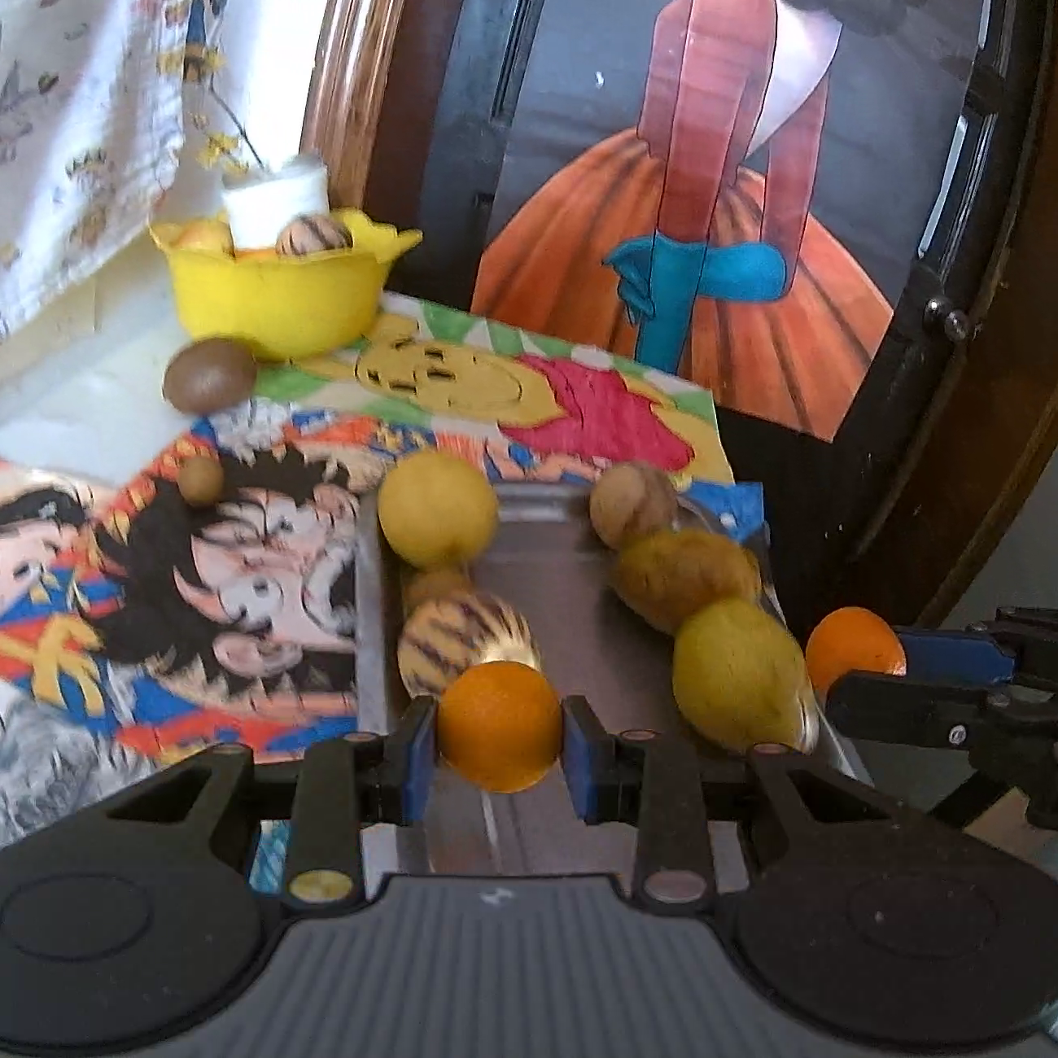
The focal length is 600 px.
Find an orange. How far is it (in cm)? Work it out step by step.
Position in the image: (500, 718)
Edges: (456, 680), (547, 771)
Size in the image = √((547 − 456)² + (771 − 680)²) = 129 px
Physical size ≈ 3.1 cm
Depth = focal length × physical size ÷ size in the image = 600 × 3.1 ÷ 129 = 14.4 cm
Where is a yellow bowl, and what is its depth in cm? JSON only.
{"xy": [291, 306], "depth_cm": 38.0}
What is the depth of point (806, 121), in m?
0.547
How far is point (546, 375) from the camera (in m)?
0.510
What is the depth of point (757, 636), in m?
0.212
